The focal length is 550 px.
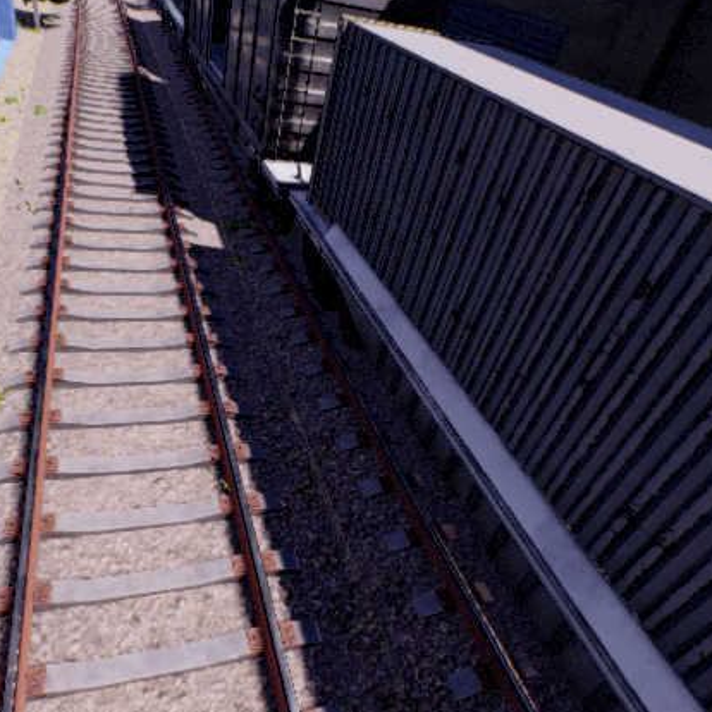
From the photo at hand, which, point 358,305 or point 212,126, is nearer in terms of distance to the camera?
point 358,305

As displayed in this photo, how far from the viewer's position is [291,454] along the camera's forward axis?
6845 millimetres

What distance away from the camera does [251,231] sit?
38.1 ft

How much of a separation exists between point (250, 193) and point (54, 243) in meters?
5.01

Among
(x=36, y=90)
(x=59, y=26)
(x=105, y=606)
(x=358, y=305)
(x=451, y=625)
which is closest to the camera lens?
(x=105, y=606)

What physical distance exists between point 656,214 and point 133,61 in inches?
897

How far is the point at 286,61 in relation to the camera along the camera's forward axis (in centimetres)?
997

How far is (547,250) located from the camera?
4696 mm

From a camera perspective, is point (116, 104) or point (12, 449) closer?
point (12, 449)

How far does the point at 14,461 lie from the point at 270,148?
7.64m

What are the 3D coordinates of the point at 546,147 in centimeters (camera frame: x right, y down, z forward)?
(146, -162, 467)

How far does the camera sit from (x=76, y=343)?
23.9 ft

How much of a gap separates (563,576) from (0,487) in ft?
17.7

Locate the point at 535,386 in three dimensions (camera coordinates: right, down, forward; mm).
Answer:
(1476, 273, 4814)

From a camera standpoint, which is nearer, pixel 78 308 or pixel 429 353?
pixel 429 353

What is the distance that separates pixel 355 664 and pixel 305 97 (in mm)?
9302

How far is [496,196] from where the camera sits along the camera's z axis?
526 cm

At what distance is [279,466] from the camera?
6.58m

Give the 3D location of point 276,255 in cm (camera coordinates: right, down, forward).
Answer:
(-162, -194, 1086)

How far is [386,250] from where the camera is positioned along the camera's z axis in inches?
279

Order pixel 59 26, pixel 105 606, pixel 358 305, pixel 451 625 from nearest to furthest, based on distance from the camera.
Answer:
pixel 105 606
pixel 451 625
pixel 358 305
pixel 59 26

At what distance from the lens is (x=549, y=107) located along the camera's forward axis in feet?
17.1

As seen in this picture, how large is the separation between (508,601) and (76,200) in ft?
35.3
